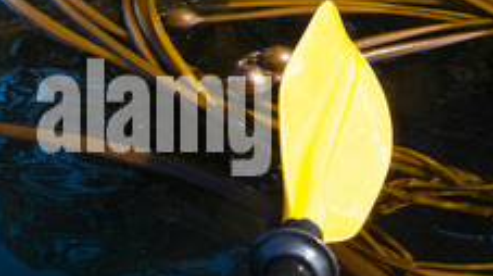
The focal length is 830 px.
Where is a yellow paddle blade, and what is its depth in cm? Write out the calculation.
Position in the image: (333, 129)
Endpoints: (326, 3), (337, 240)
Size in the image = √((337 − 326)² + (240 − 3)²) = 237 px
Physical size ≈ 36.9 cm
Distance from the camera = focal length × physical size ÷ size in the image = 830 × 36.9 ÷ 237 = 129.2 cm
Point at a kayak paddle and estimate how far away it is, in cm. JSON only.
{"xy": [311, 211], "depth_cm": 118.4}
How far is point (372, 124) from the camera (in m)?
1.336
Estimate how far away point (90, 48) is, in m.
1.776
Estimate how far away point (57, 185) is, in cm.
144.2
